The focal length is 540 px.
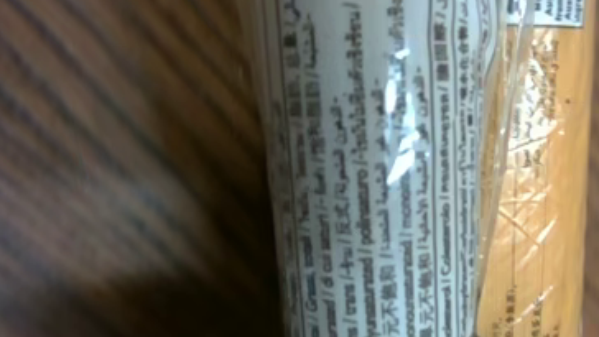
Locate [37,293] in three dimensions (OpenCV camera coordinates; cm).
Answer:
(-4.1, 2.0, 9.1)

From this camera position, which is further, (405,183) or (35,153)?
(35,153)

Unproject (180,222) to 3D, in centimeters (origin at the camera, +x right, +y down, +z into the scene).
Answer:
(-2.0, 0.9, 9.7)

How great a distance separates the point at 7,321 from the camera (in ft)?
0.296

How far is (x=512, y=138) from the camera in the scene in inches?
3.24

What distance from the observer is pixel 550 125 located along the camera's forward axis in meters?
0.083

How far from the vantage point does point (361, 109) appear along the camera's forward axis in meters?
0.053

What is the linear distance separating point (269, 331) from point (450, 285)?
0.054m

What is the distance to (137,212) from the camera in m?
0.094

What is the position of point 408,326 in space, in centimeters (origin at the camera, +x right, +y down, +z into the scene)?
(1.2, 1.8, 5.8)

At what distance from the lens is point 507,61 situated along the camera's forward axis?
7.9 cm

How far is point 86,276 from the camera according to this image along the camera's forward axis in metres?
0.093

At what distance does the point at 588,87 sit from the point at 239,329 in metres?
0.077

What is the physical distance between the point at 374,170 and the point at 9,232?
0.204ft

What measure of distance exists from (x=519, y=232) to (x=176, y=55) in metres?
0.065

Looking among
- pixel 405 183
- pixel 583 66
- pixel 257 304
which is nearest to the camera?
pixel 405 183

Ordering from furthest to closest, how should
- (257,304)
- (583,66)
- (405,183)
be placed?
1. (257,304)
2. (583,66)
3. (405,183)

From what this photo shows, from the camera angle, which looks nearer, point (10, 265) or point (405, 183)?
point (405, 183)

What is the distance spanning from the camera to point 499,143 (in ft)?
0.268

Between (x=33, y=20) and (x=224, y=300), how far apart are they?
0.055 m

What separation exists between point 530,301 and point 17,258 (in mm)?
84

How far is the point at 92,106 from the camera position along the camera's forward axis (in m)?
0.089

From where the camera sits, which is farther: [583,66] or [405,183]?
[583,66]
